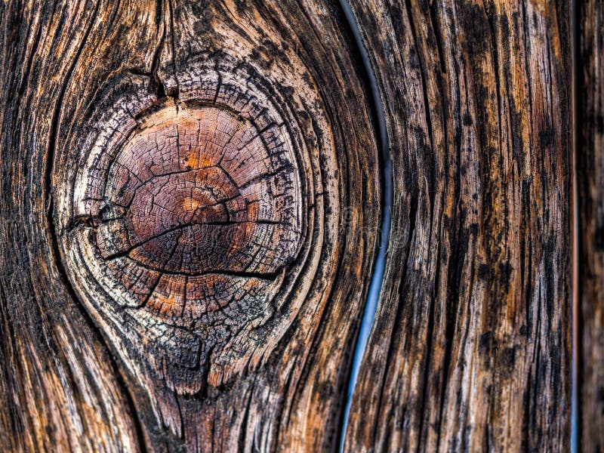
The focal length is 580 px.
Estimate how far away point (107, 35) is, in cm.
13.0
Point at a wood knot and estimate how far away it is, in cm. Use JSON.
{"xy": [201, 219], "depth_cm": 12.5}
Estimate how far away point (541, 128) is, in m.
0.120
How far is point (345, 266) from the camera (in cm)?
12.7
